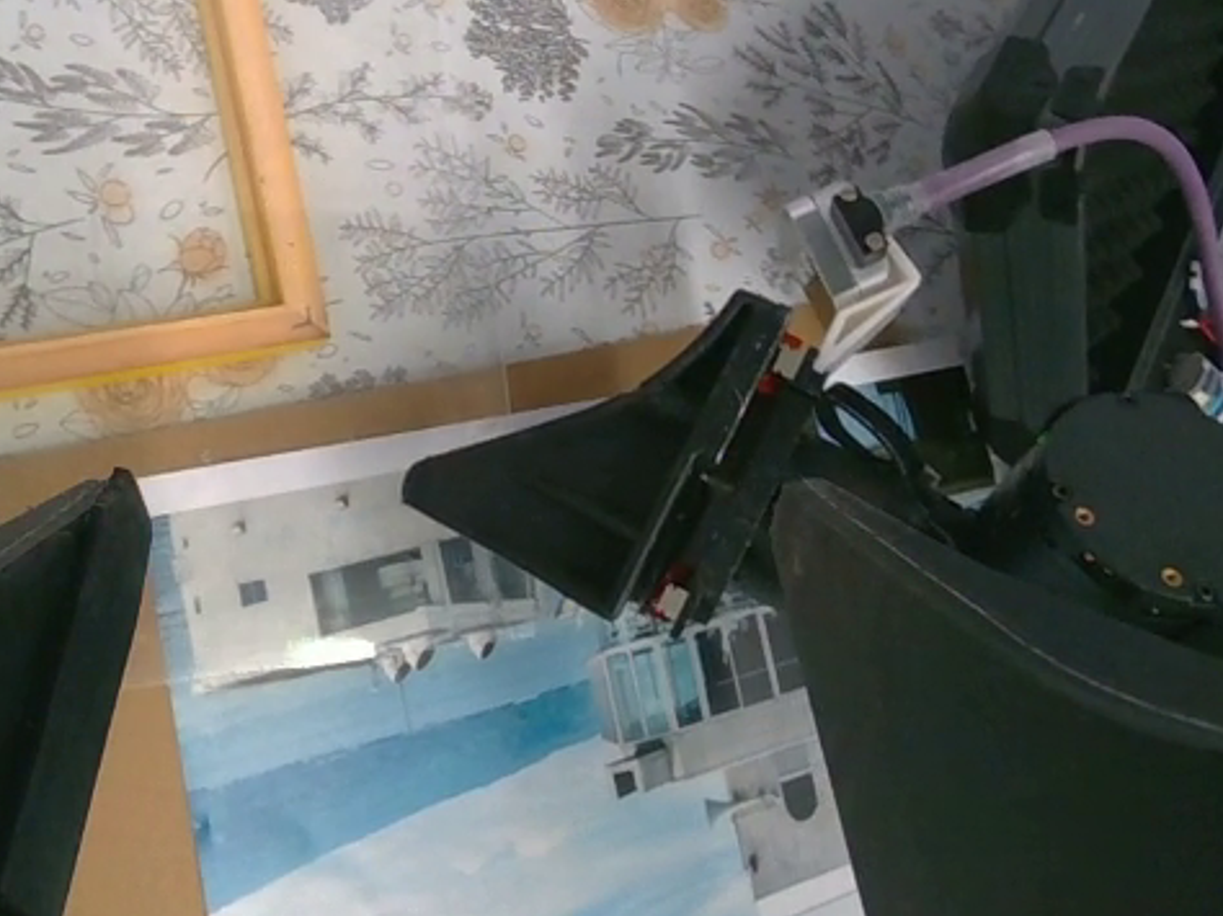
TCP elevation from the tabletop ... 27 centimetres
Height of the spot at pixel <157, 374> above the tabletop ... 0 centimetres
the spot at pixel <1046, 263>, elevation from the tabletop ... 13 centimetres
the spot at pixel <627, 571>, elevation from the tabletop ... 13 centimetres
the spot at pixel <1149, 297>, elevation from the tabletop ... 5 centimetres
